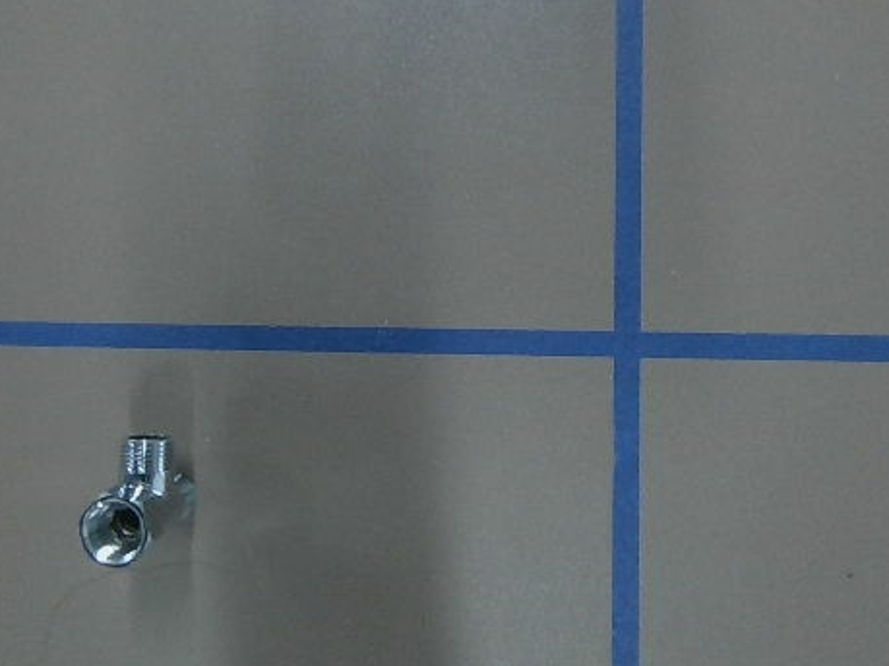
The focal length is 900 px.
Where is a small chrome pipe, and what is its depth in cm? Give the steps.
Location: (121, 525)
Opposite edges: (106, 564), (172, 452)
Size in the image = sqrt((172 - 106)**2 + (564 - 452)**2) = 130 px
True size ~ 4.6 cm
Depth = focal length * true size / size in the image = 900 * 4.6 / 130 = 31.8 cm
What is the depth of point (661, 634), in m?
0.34
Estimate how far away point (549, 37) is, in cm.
35.8
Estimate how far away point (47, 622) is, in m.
0.36
